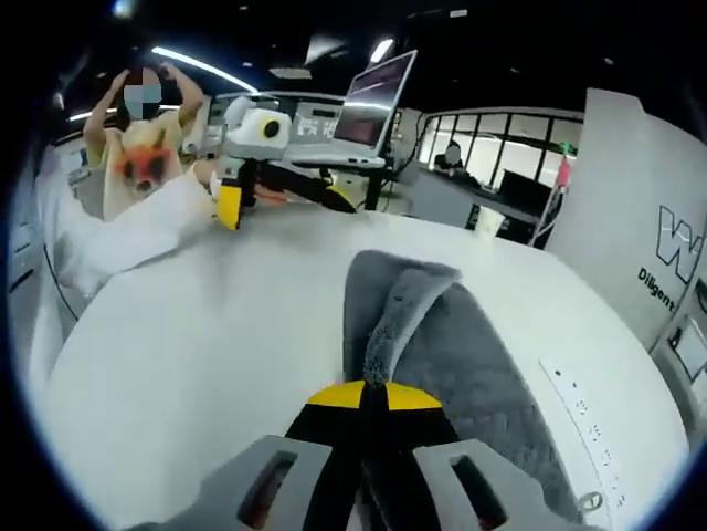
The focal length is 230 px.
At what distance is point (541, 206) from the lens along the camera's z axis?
2.483 metres

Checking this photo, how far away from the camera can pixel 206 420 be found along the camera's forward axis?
103 mm

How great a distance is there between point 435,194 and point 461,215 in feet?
1.536

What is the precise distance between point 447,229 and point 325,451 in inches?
23.16

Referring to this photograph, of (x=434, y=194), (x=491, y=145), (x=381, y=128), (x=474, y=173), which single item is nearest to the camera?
(x=381, y=128)

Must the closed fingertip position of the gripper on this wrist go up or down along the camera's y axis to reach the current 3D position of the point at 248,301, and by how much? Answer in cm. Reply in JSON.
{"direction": "up", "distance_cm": 3.0}

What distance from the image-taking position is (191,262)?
0.240 meters

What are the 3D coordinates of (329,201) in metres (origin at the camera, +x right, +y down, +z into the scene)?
(-0.048, -0.096, 0.288)

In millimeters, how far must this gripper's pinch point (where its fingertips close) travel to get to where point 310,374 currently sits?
67

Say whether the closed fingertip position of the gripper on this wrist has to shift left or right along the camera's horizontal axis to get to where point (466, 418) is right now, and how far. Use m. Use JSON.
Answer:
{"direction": "right", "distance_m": 0.066}

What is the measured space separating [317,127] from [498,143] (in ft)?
14.495

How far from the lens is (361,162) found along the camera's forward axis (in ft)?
1.229

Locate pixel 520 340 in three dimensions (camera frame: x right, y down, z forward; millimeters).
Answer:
(198, 82, 246)

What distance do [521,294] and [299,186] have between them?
1.323 feet

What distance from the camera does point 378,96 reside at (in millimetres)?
377

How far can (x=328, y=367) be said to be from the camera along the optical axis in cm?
17.2

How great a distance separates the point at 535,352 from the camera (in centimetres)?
23.0

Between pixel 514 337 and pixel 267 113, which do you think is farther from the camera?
pixel 514 337

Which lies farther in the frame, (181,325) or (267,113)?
(267,113)

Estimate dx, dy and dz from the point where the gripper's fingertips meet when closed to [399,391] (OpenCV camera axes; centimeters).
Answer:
(0.4, -0.3, -3.1)

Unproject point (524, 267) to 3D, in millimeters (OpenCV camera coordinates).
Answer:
(392, -23, 488)

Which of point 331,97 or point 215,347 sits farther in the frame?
point 331,97

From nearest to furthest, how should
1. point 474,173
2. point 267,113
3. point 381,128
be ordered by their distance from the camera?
point 267,113 < point 381,128 < point 474,173

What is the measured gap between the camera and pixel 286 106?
2509 mm

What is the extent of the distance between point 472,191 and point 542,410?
2113mm

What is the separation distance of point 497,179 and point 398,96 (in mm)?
4167

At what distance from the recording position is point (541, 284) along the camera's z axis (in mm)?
422
